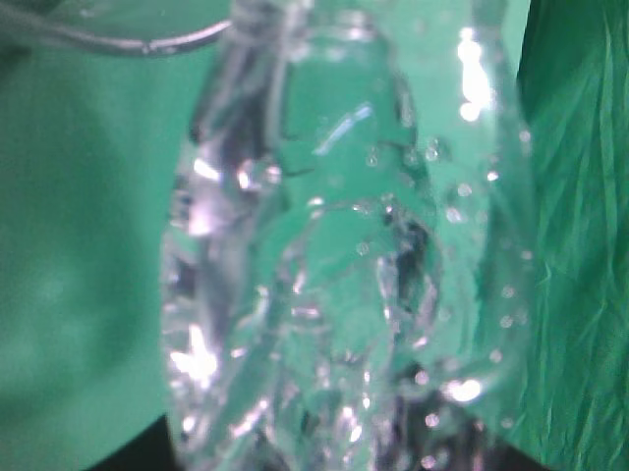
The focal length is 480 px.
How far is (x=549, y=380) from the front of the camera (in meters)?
0.383

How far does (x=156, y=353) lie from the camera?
21.0 cm

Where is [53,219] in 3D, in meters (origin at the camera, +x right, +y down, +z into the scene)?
(-0.095, 0.001, 0.175)

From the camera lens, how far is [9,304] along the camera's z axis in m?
0.165

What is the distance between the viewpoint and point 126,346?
7.86 inches

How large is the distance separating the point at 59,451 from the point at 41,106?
0.418ft

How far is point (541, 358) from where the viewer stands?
0.388 meters

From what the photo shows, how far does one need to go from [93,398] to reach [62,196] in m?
0.080

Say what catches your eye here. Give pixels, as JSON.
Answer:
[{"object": "bottle", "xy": [344, 275]}]

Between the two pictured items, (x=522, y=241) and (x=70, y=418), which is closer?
(x=70, y=418)

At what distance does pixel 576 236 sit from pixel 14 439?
378mm

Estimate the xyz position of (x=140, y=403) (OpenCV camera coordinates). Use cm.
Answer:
(-7.5, 7.9, 20.6)

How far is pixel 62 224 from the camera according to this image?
177 mm

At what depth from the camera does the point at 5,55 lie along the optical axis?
0.530ft

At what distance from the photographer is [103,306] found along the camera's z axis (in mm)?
191

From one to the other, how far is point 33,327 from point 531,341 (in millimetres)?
357

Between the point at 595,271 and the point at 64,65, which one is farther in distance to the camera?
the point at 595,271
